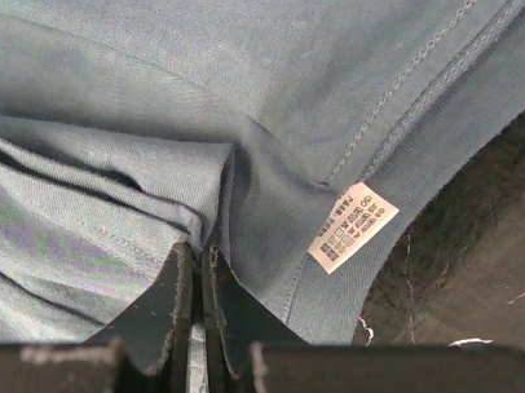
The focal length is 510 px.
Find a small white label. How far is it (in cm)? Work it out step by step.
Position in the image: (360, 213)
Edge pixels: (315, 258), (378, 195)
Span in pixels = sqrt((378 - 315)**2 + (258 - 195)**2) = 89 px
Physical span ~ 2.6 cm
Distance from the camera = focal length * physical span / span in pixels = 510 * 2.6 / 89 = 14.9 cm
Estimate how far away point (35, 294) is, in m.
0.179
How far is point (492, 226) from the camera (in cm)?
14.2
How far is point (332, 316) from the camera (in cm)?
15.8
